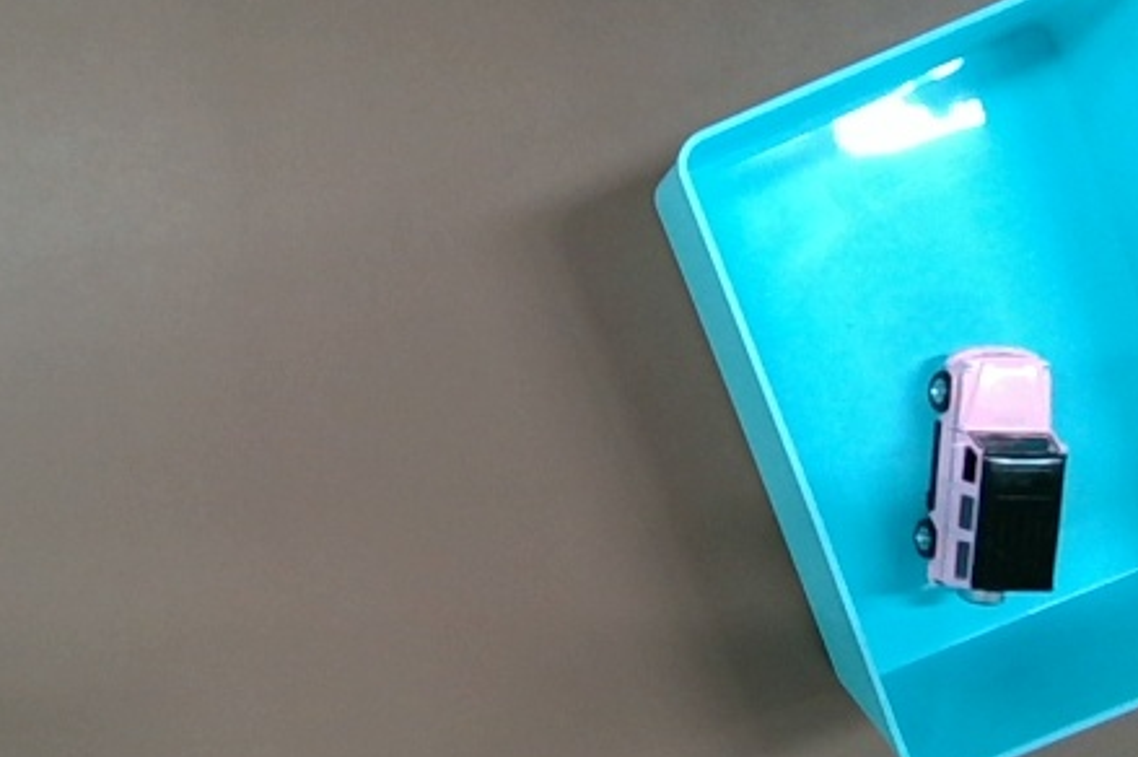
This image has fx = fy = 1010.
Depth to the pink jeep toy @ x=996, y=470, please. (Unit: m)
Approx. 0.489 meters
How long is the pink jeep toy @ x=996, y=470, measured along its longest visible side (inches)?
Approx. 5.1 inches
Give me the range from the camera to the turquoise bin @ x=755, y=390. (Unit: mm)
Approx. 464 millimeters
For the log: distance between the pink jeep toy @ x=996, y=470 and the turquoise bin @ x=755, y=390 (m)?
Approx. 0.135 meters
